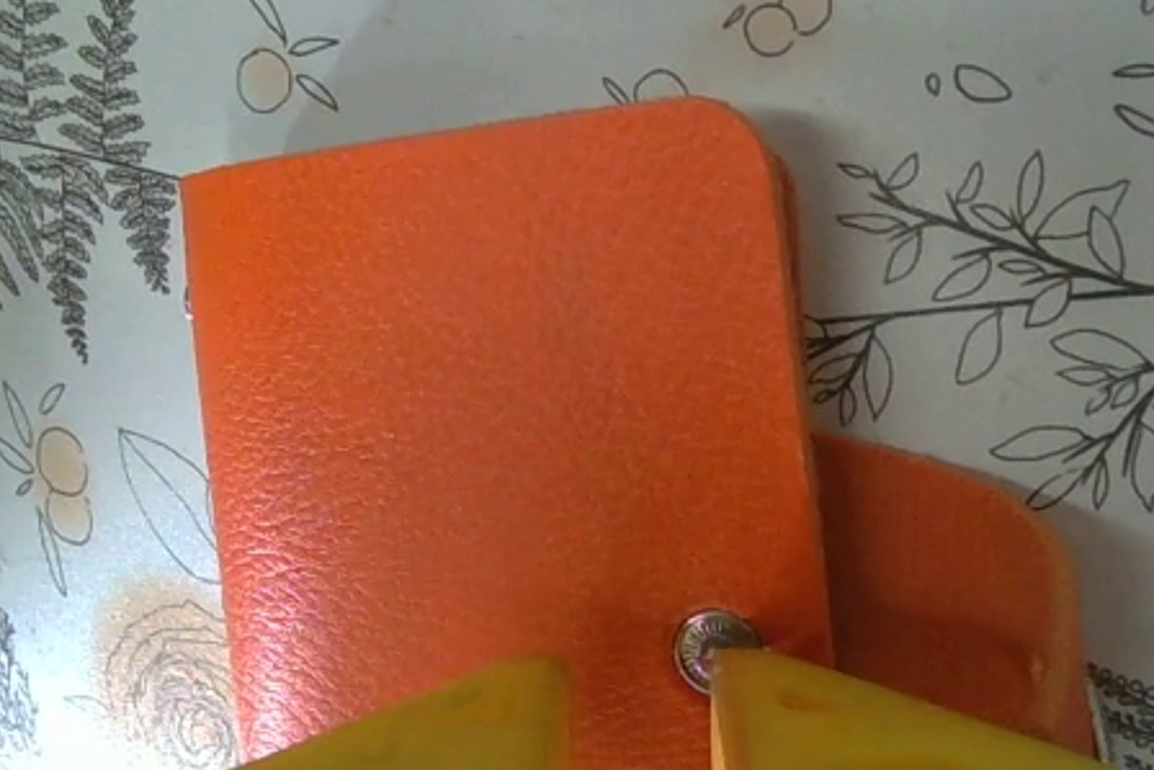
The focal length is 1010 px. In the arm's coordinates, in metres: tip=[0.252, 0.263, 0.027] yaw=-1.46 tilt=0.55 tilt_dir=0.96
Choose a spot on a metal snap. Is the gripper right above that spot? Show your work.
Metal snap: at (701, 645)
Going straight down, the gripper lands at: (652, 695)
Gap right in the image: about 0.006 m
Gap up in the image: about 0.005 m
Image right, in the arm's axes = (cos(yaw), sin(yaw)) = (cos(-1.46), sin(-1.46)) = (0.111, -0.994)
Image up, in the arm's axes = (-sin(yaw), cos(yaw)) = (0.994, 0.111)
Move = gap right * image right + gap up * image up = 0.006 * (0.111, -0.994) + 0.005 * (0.994, 0.111) = (0.006, -0.005) m
Target = tip + move = (0.252, 0.263) + (0.006, -0.005) = (0.258, 0.258) m
Distance to move = sqrt(0.006^2 + (-0.005)^2) = 0.008 m
Lined up (within 0.02 m)? 0.008 < 0.02, so yes
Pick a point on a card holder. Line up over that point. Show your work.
Card holder: at (498, 397)
Going straight down, the gripper lands at: (652, 695)
Gap right in the image: about -0.014 m
Gap up in the image: about 0.028 m
Image right, in the arm's axes = (cos(yaw), sin(yaw)) = (cos(-1.46), sin(-1.46)) = (0.111, -0.994)
Image up, in the arm's axes = (-sin(yaw), cos(yaw)) = (0.994, 0.111)
Move = gap right * image right + gap up * image up = -0.014 * (0.111, -0.994) + 0.028 * (0.994, 0.111) = (0.026, 0.017) m
Target = tip + move = (0.252, 0.263) + (0.026, 0.017) = (0.278, 0.280) m
Distance to move = sqrt(0.026^2 + 0.017^2) = 0.031 m
Lined up before moving (within 0.02 m)? 0.031 >= 0.02, so no
